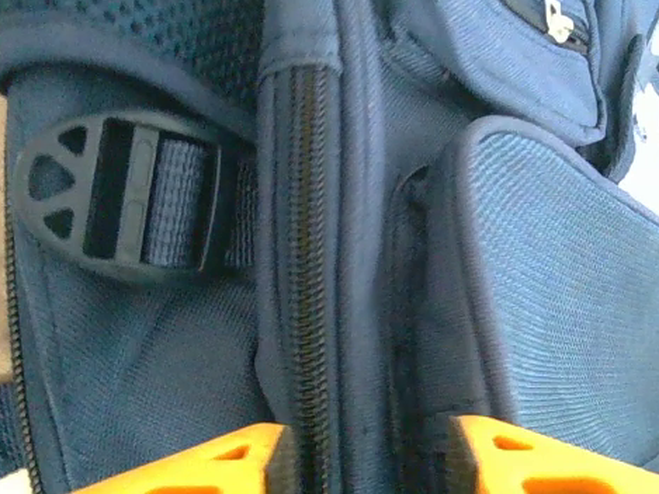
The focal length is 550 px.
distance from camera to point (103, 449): 12 cm
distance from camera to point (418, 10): 13 cm
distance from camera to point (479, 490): 7 cm
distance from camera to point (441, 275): 12 cm
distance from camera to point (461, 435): 8 cm
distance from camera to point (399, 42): 13 cm
